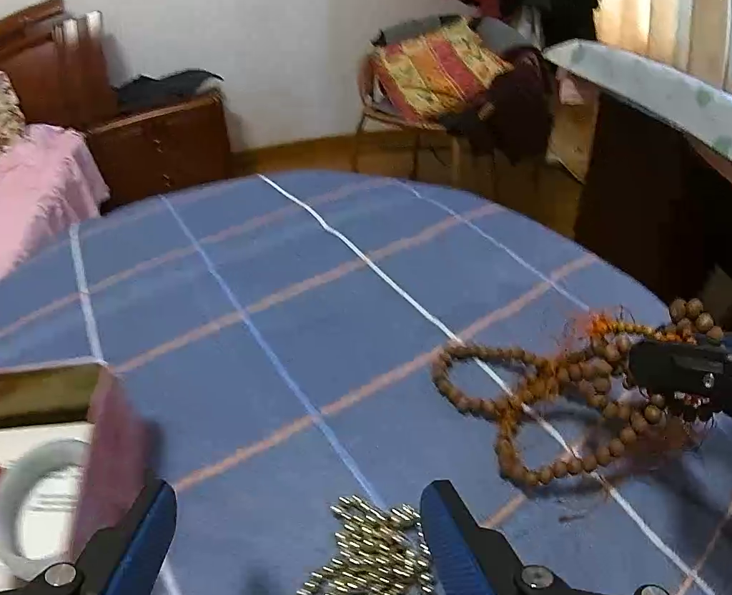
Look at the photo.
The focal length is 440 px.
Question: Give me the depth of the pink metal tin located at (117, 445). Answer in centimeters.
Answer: 15.1 centimeters

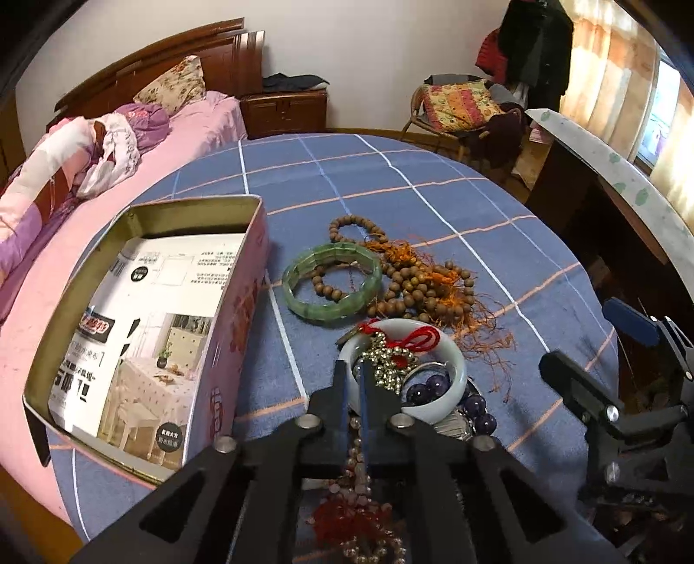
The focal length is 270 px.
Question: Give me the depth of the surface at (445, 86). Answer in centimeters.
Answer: 108.2 centimeters

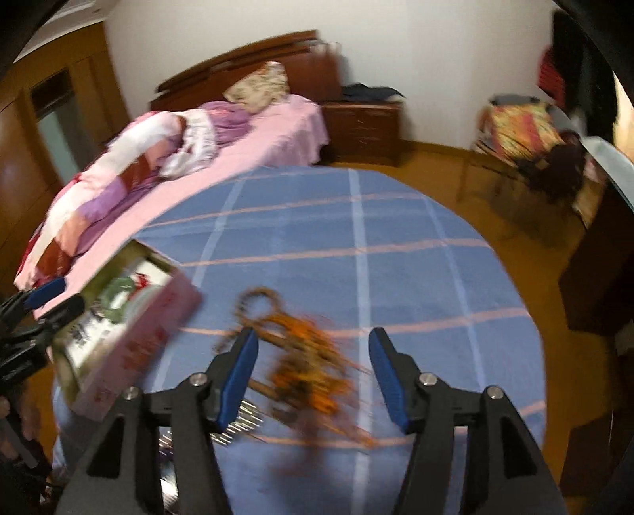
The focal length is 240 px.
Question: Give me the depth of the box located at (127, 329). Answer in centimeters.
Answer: 17.1 centimeters

